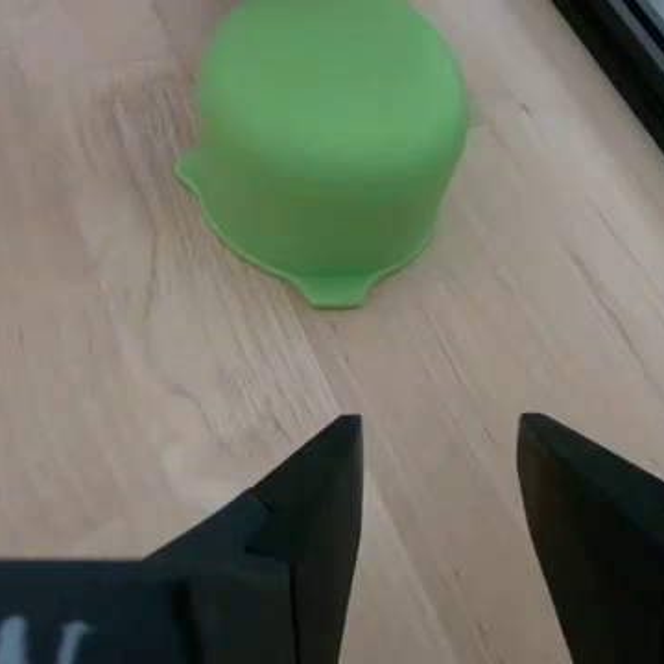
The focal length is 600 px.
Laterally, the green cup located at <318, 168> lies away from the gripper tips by 1.0 inches left.
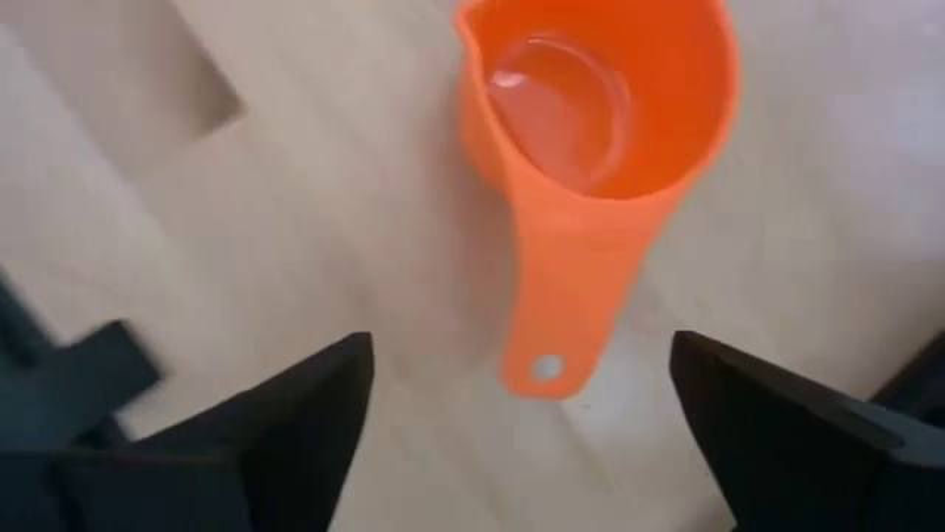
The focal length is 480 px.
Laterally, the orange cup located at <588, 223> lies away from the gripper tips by 0.9 inches right.
